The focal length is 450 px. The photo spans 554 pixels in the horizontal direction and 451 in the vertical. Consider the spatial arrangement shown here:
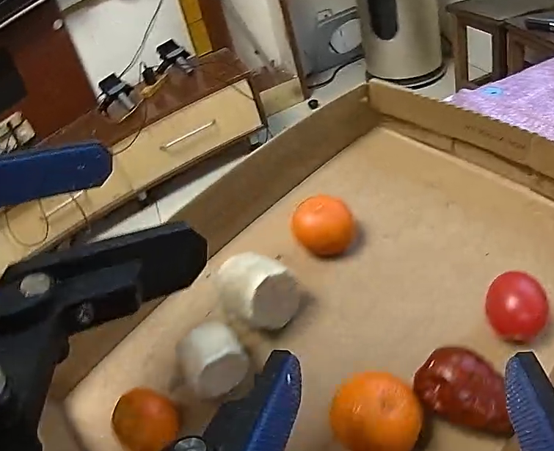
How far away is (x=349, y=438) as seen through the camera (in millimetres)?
154

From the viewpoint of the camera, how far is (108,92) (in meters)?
1.713

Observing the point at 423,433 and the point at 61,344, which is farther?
the point at 423,433

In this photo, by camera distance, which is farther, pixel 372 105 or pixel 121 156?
pixel 121 156

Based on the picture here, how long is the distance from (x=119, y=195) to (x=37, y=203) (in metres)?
0.347

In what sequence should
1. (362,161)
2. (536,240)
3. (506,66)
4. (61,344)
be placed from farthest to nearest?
(506,66) > (362,161) > (536,240) > (61,344)

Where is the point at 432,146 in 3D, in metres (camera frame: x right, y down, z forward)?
(0.104, -0.054, 0.290)

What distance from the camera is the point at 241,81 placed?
1661mm

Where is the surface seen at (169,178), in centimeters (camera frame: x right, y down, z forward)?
(-43.9, -18.7, 178.2)

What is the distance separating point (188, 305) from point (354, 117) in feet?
0.560

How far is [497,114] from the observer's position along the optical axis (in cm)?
30.7

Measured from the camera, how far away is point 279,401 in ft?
0.322

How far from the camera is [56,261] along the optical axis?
93 millimetres

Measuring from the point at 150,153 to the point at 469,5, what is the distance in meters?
1.265

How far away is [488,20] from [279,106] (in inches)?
41.21

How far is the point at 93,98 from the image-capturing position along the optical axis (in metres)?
1.875

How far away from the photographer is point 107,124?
1.732 meters

